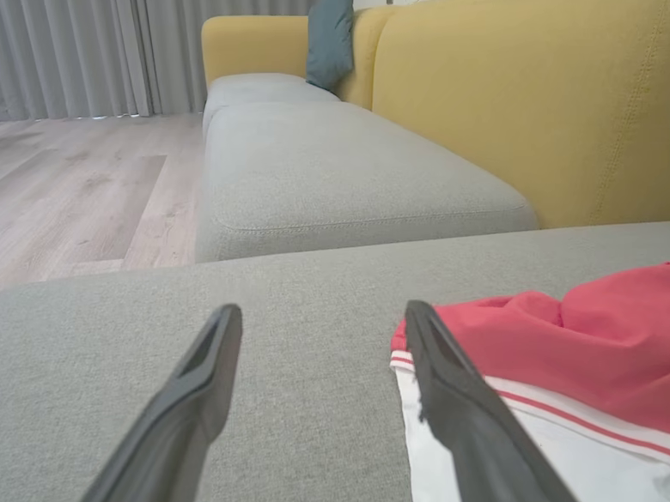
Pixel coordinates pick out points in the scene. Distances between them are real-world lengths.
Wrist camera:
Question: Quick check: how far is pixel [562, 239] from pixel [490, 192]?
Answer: 258 millimetres

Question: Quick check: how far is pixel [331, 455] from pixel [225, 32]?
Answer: 2821 millimetres

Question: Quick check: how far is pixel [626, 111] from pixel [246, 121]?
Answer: 857 millimetres

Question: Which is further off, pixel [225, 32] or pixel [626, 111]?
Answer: Pixel [225, 32]

